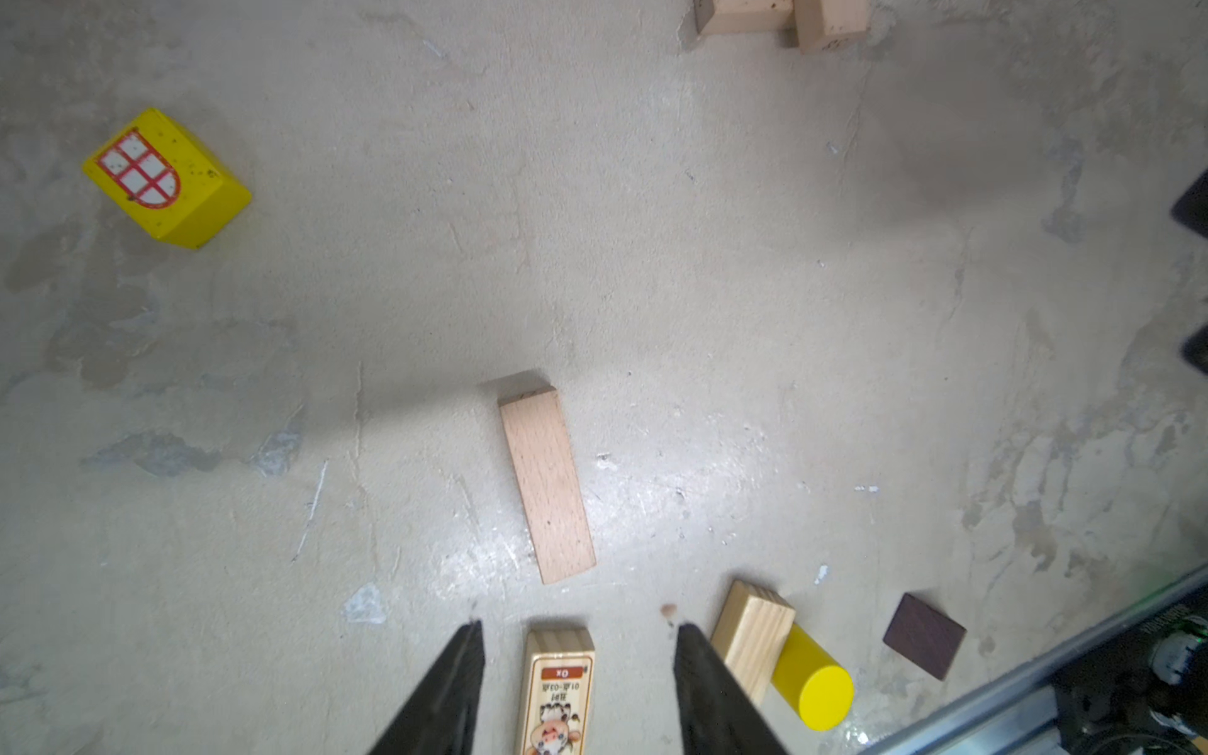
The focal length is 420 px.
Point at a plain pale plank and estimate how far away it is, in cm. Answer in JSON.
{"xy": [535, 426], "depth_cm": 17.4}
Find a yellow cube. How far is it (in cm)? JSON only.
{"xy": [153, 168], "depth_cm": 13.6}
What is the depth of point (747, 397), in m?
0.211
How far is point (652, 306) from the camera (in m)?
0.197
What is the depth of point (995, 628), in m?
0.261
